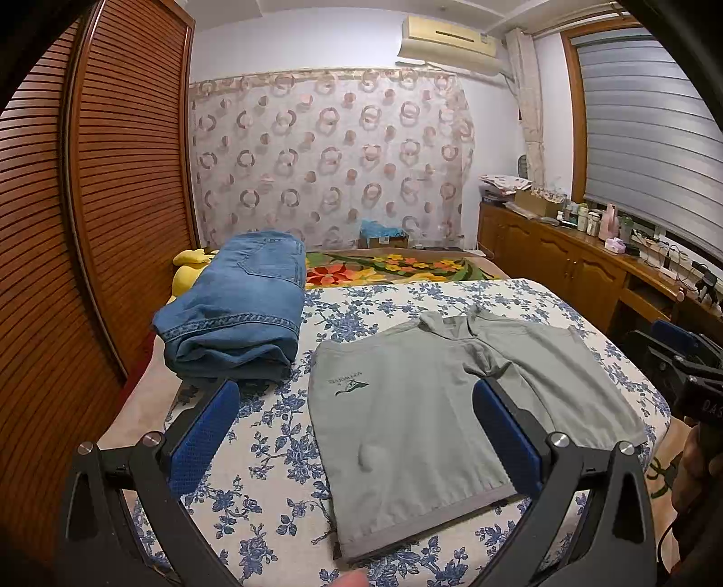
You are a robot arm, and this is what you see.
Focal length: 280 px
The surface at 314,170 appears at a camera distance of 187 cm.
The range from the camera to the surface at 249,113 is 160 cm.
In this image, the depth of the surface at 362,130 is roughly 177 cm.
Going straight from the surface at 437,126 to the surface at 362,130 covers 59 cm.
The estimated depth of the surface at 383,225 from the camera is 211 cm.
